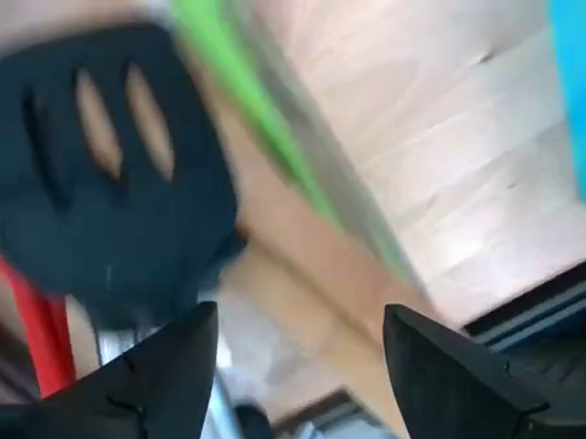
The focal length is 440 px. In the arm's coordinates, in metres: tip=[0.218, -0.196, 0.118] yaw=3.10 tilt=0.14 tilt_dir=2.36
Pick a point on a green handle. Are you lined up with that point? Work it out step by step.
Green handle: pixel (268, 121)
Where the gripper would land: (271, 234)
Offset right in the image ≈ 0.002 m
Offset up in the image ≈ 0.035 m
Image right, in the arm's axes = (cos(yaw), sin(yaw)) = (cos(3.10), sin(3.10)) = (-0.999, 0.042)
Image up, in the arm's axes = (-sin(yaw), cos(yaw)) = (-0.042, -0.999)
Move = offset right × image right + offset up × image up = 0.002 × (-0.999, 0.042) + 0.035 × (-0.042, -0.999) = (-0.003, -0.035) m
Goal = tip + move = (0.218, -0.196) + (-0.003, -0.035) = (0.215, -0.231) m
Length of the move = √((-0.003)² + (-0.035)²) = 0.035 m
Lined up (within 0.02 m)? 0.035 ≥ 0.02, so no
